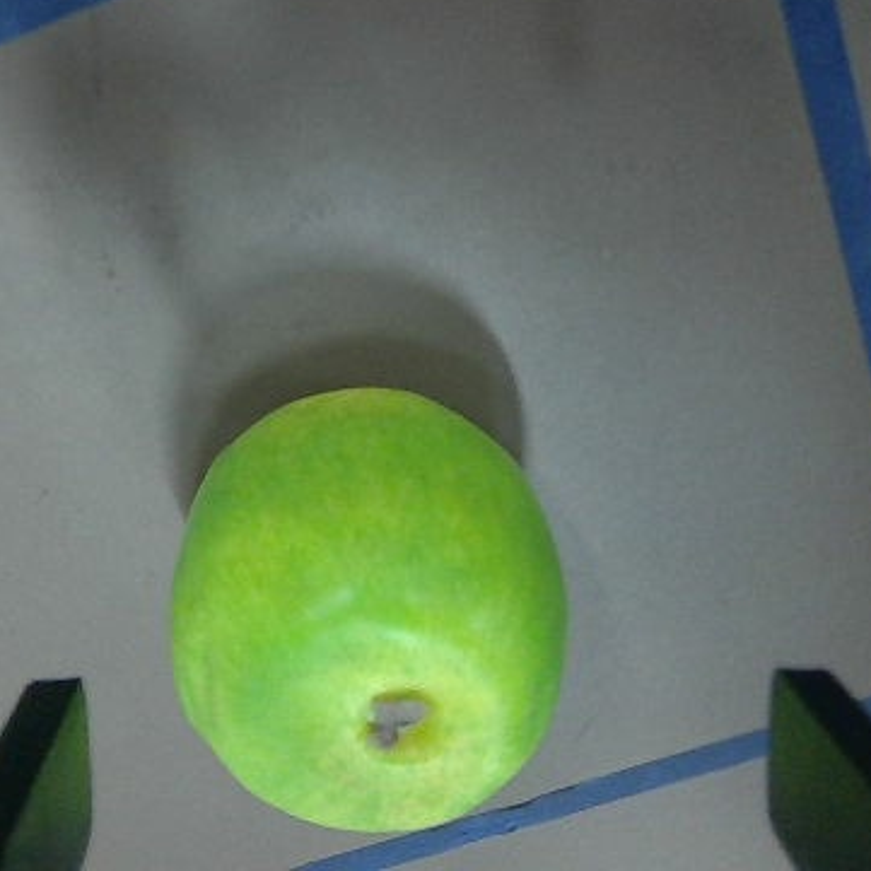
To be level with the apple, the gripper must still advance 3.3 cm.
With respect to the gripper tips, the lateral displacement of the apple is 0.7 cm to the left.
